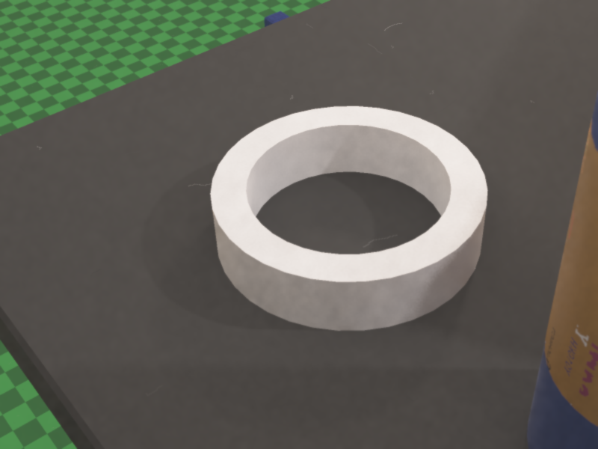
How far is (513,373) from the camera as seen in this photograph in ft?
1.001

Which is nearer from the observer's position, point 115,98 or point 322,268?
point 322,268

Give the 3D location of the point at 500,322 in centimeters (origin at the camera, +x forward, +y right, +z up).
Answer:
(32.2, 7.0, -3.4)

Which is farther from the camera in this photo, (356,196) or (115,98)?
(115,98)

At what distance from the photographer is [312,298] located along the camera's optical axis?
31.4 cm

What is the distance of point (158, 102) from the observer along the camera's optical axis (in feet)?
1.417

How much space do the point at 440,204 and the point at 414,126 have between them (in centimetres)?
3.3

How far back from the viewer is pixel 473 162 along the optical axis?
0.351 meters

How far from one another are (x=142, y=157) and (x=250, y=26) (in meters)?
1.958

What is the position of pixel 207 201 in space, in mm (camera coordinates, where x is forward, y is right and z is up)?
(377, -37, 9)

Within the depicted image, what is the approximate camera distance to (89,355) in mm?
317

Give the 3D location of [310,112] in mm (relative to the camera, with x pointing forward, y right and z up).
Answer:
(379, 5, 46)

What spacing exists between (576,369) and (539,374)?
0.032 m

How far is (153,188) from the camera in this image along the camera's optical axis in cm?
38.4

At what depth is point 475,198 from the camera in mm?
335

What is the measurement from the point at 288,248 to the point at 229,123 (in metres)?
0.115

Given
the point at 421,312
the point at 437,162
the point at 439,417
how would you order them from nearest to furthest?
the point at 439,417 < the point at 421,312 < the point at 437,162

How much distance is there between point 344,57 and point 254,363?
0.196m

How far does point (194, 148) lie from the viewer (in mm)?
404

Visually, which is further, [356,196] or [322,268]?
[356,196]

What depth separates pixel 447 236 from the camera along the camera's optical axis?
32.0 cm

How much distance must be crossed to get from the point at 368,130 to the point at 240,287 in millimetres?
87

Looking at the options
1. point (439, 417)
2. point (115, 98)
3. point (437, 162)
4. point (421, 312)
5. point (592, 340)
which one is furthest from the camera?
point (115, 98)
